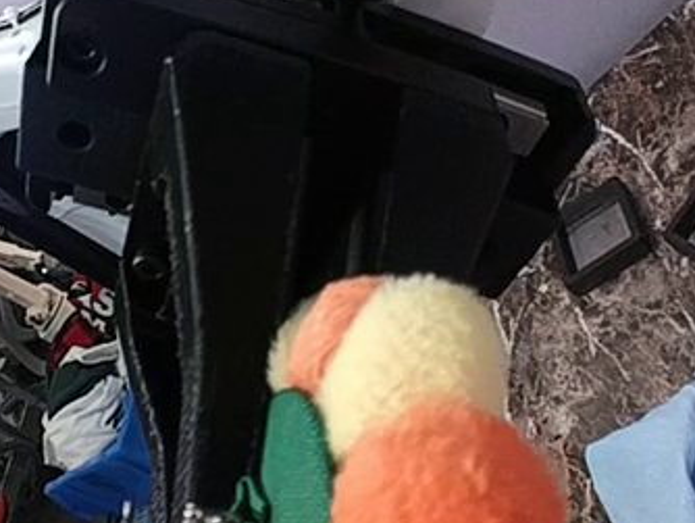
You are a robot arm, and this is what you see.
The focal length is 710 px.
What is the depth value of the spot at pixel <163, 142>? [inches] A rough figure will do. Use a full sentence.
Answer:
Seen from the camera, the spot at pixel <163, 142> lies at a depth of 4 inches.
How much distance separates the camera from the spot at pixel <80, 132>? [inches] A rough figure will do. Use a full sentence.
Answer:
The z-distance from the camera to the spot at pixel <80, 132> is 5 inches.
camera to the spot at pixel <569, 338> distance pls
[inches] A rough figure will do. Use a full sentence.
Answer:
The camera depth at the spot at pixel <569, 338> is 20 inches.
